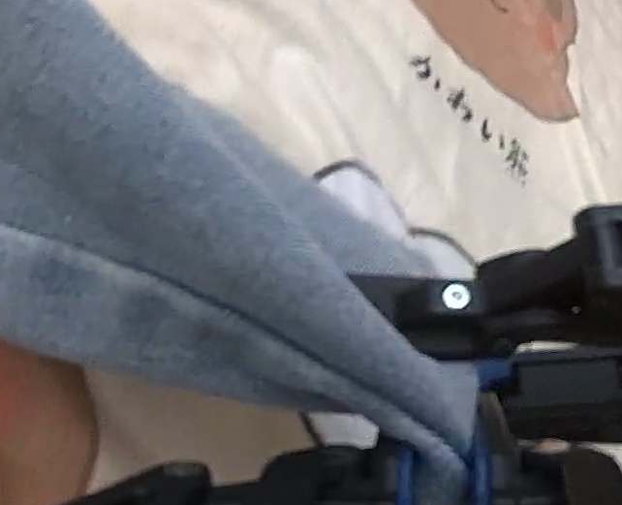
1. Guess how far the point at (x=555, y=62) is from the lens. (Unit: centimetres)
That's 47.3 centimetres.
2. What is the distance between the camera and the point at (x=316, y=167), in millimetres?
Somewhere near 318 millimetres.
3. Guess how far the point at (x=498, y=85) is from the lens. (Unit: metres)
That's 0.423 metres.
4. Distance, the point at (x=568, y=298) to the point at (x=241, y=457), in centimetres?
Estimated: 16.7 centimetres.
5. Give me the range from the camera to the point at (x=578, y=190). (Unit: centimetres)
Its depth is about 44.2 centimetres.
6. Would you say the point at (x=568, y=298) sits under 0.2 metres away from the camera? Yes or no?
Yes
